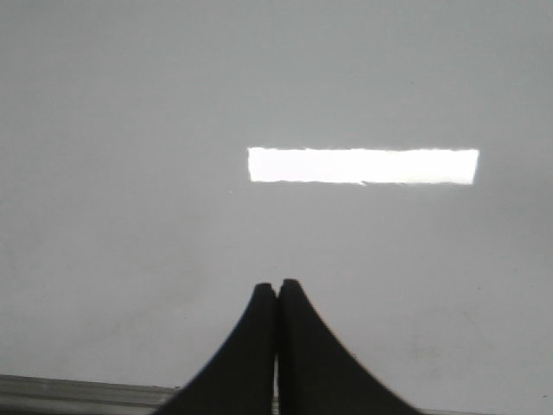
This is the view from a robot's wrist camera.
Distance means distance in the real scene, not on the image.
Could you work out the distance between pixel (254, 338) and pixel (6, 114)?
It comes to 0.343 meters.

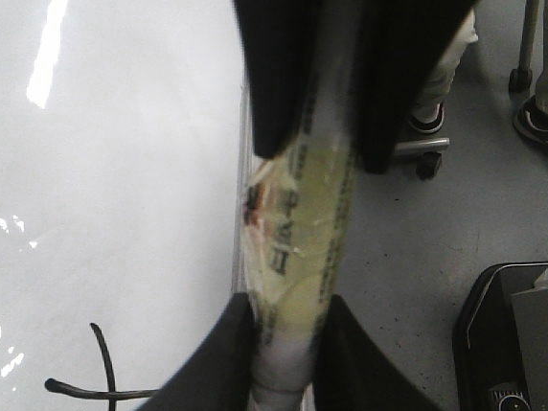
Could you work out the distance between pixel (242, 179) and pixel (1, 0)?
It comes to 0.150 meters.

